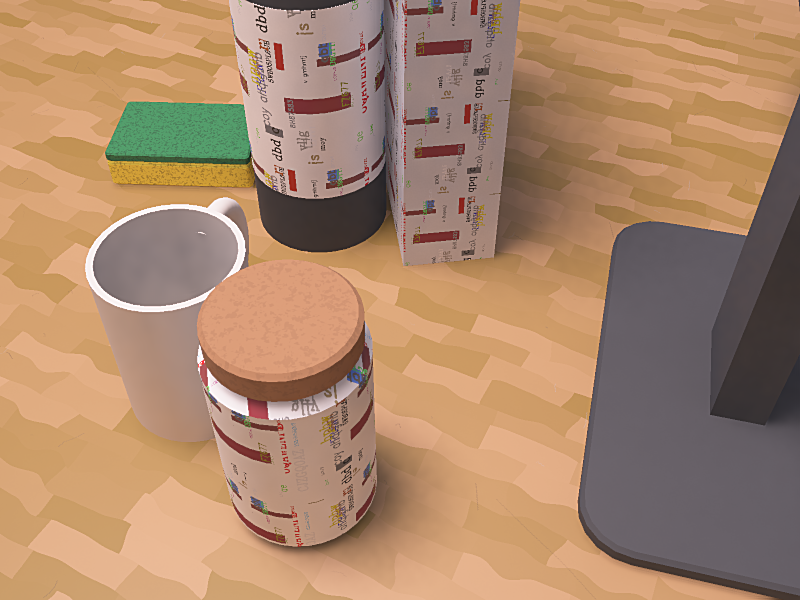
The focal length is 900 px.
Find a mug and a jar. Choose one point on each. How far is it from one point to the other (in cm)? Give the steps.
Mug: at (164, 275), depth ≈ 43.2 cm
Jar: at (291, 399), depth ≈ 31.4 cm
Difference across the image ≈ 8.8 cm
Depth difference = 43.2 - 31.4 = 11.8 cm
Straight-line distance = sqrt(difference across the image^2 + depth difference^2) = sqrt(8.8^2 + 11.8^2) = 14.7 cm
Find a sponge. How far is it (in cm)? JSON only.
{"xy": [181, 145], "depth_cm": 54.8}
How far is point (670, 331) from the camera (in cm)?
46.2
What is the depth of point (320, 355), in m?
0.312
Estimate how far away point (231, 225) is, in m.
0.398
